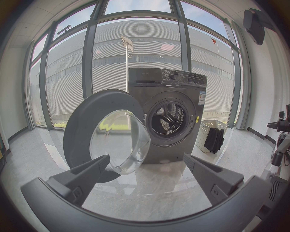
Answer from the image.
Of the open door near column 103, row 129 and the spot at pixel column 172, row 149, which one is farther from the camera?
It would be the spot at pixel column 172, row 149.
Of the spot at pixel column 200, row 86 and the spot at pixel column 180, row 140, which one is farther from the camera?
It would be the spot at pixel column 180, row 140.
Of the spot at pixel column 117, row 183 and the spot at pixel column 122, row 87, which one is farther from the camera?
It would be the spot at pixel column 122, row 87.
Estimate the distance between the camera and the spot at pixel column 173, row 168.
Its depth is about 65.7 cm.
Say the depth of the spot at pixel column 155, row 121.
Estimated at 62.6 cm.
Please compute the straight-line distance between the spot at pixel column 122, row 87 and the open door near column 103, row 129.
Best guess: 97.5 cm.
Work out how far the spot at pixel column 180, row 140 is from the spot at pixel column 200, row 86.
Somewhere around 47.4 cm.
